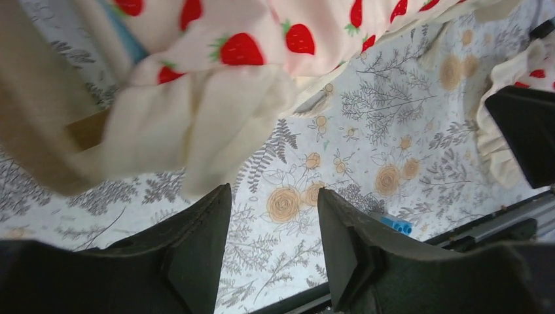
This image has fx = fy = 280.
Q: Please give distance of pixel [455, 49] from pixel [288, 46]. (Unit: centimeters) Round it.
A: About 34 centimeters apart.
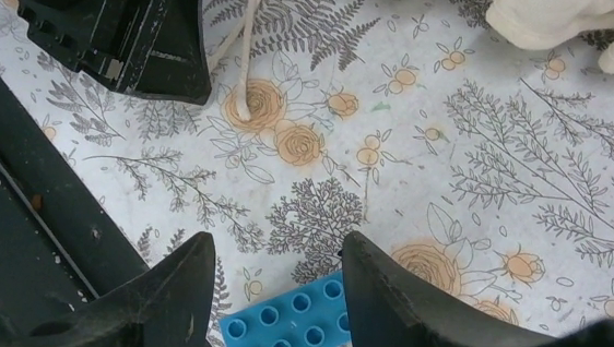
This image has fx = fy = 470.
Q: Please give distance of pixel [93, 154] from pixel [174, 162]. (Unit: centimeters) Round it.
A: About 5 centimeters apart.
